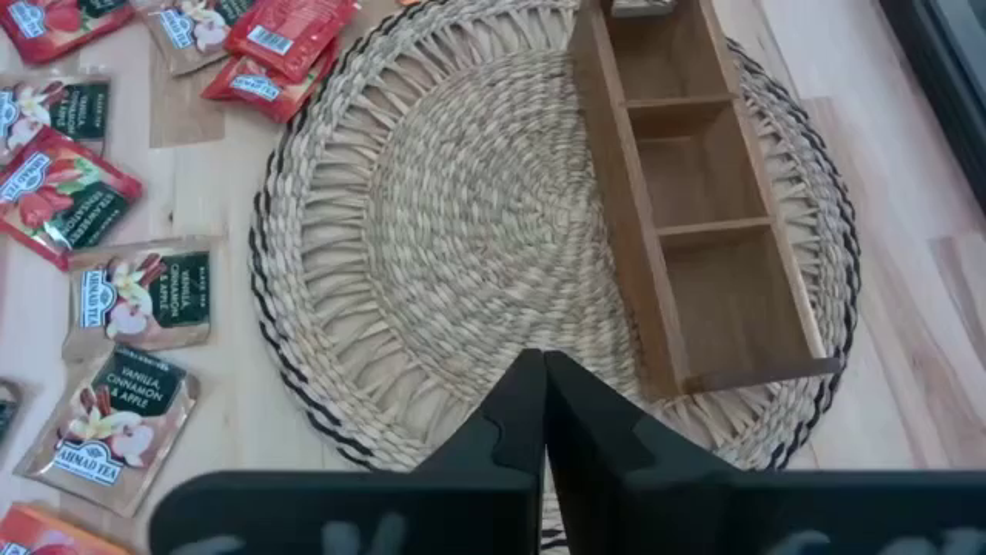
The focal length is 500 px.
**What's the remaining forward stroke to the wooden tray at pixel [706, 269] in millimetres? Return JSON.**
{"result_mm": 188}

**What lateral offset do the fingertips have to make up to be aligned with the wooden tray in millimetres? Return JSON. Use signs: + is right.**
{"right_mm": 116}

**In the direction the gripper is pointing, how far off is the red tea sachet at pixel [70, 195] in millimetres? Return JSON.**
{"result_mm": 197}

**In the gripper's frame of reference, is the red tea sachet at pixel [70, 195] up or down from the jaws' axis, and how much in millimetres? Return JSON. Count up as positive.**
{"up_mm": 1}

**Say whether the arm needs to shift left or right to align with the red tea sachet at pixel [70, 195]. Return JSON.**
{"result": "left"}

